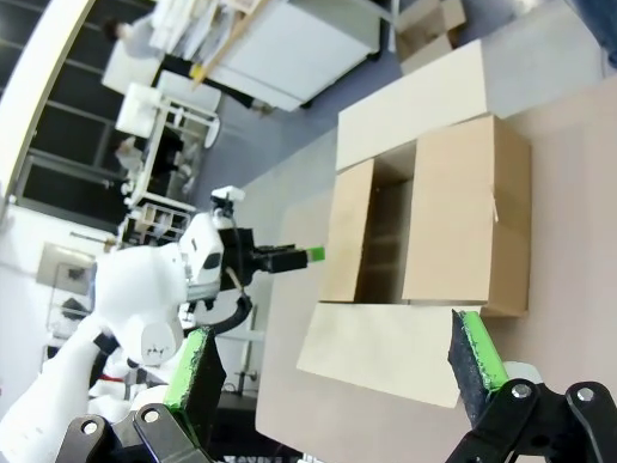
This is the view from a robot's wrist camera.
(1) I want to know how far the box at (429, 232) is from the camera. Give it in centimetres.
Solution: 56.2 centimetres.
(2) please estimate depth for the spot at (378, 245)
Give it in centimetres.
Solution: About 81.3 centimetres from the camera.
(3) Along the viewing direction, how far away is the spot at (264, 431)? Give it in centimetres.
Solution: I'd say 98.8 centimetres.
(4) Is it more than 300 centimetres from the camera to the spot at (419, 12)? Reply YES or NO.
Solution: NO
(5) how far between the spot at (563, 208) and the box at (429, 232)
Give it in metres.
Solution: 0.188 metres or so.
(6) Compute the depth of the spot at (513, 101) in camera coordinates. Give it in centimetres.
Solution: Maybe 159.6 centimetres.
